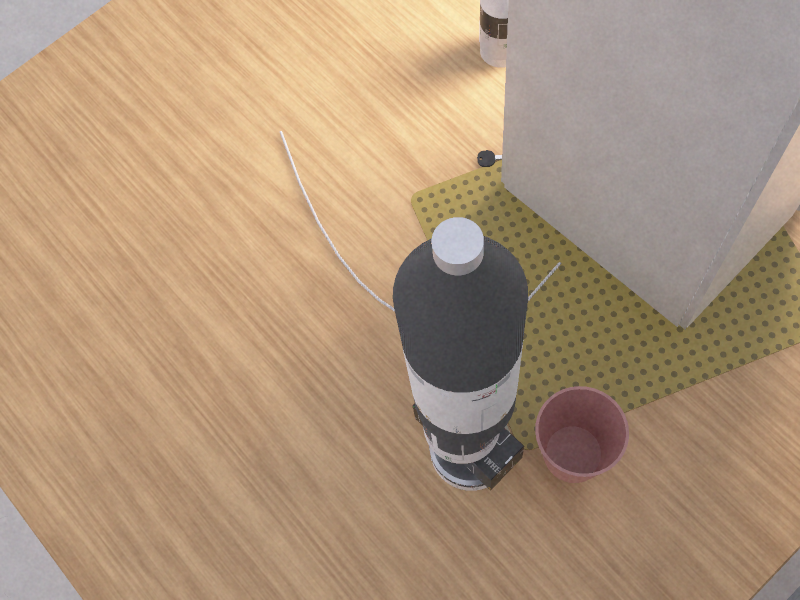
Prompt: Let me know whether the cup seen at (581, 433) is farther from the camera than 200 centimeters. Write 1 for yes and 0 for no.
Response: 0

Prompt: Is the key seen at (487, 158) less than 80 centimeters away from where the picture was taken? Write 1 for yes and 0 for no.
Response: 0

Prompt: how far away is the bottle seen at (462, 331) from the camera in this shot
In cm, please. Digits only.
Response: 60.2

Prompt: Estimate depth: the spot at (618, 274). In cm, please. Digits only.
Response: 107.6

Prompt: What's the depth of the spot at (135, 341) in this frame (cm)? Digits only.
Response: 110.5

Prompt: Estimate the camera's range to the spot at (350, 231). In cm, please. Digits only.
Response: 113.7

